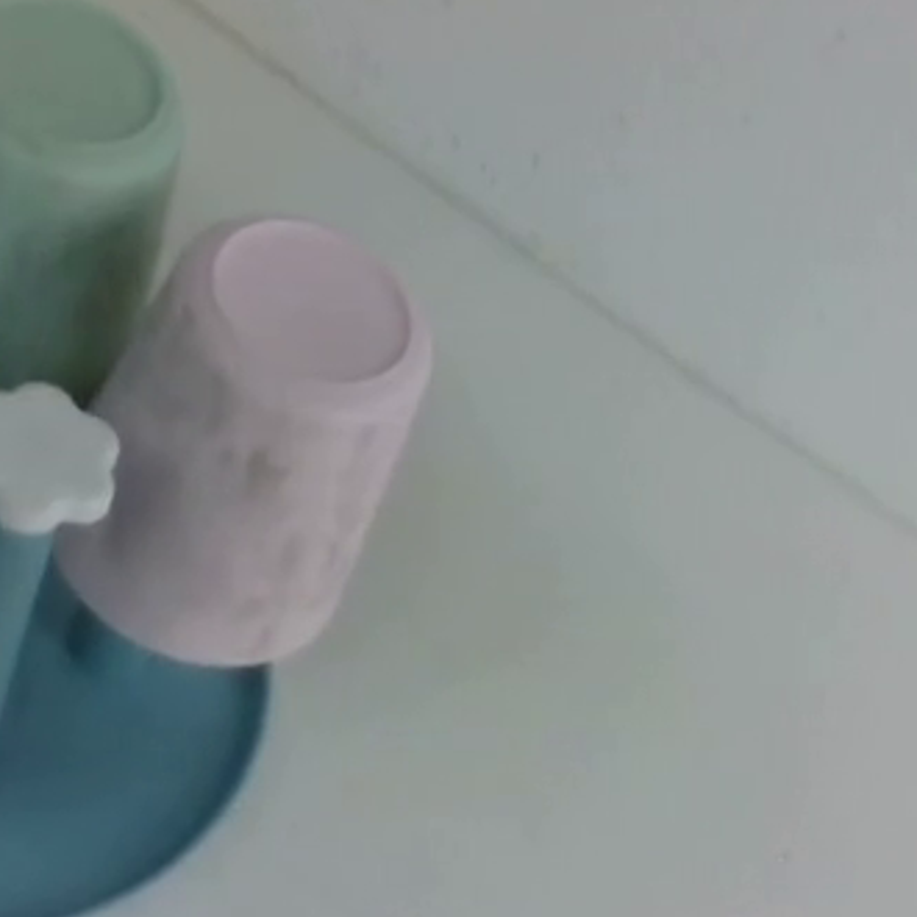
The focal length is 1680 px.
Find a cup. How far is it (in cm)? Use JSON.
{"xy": [268, 390], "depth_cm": 33.7}
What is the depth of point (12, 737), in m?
0.43
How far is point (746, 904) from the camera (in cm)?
49.4
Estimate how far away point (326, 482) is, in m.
0.35
